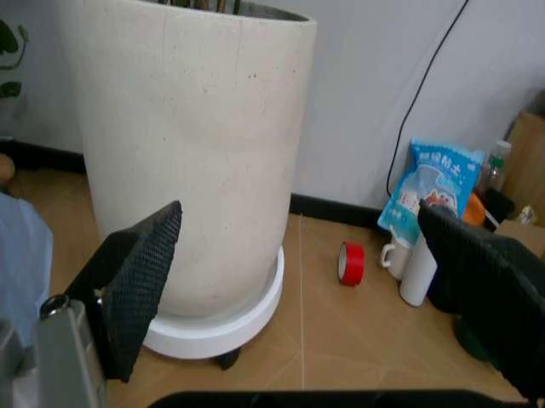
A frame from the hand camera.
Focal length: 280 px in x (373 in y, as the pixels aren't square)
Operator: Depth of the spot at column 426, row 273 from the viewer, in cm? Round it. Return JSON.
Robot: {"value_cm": 73}
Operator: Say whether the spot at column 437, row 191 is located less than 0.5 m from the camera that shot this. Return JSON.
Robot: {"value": false}
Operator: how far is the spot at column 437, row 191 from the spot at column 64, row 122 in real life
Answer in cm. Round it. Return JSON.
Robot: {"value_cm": 125}
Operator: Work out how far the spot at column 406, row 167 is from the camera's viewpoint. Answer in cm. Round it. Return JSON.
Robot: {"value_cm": 92}
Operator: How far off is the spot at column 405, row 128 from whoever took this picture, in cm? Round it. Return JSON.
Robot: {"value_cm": 88}
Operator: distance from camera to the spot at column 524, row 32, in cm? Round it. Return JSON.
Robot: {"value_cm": 76}
